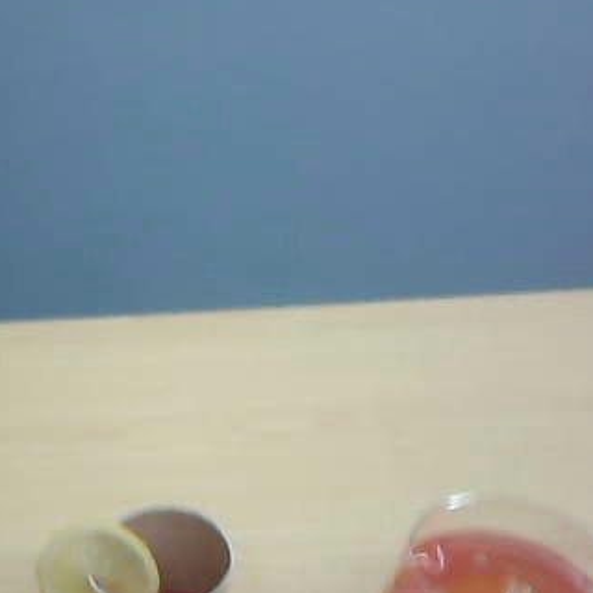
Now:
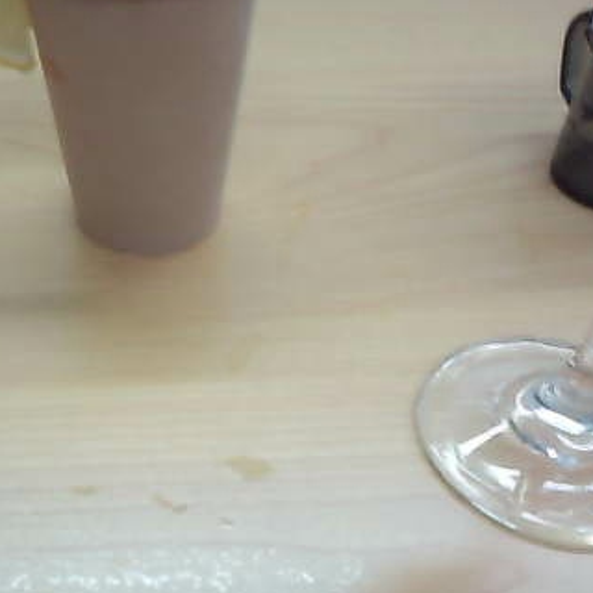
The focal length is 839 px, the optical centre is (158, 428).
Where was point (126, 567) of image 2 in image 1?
out of view
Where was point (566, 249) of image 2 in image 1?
out of view
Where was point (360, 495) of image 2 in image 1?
out of view
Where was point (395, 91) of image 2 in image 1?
[327, 562]
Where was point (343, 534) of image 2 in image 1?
out of view
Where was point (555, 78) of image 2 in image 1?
hidden
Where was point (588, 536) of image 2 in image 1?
out of view
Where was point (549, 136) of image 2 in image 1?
out of view
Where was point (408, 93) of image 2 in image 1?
[335, 563]
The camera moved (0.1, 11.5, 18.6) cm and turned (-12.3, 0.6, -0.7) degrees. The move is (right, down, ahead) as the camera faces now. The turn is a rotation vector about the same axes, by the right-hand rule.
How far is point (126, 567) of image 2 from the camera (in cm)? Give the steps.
Same point in image 1: out of view, so can't triangulate
Estimated depth ~ 21.3 cm
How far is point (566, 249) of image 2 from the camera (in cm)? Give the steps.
Same point in image 1: out of view, so can't triangulate
Estimated depth ~ 29.2 cm
